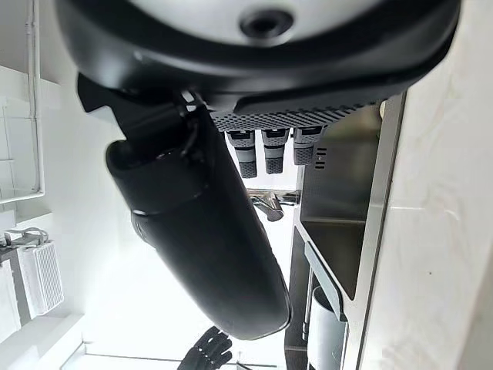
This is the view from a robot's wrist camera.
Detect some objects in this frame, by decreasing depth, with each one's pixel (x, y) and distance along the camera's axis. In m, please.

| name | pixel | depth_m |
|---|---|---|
| stainless steel sink | [339, 218] | 0.495 |
| white cylindrical container | [326, 334] | 0.348 |

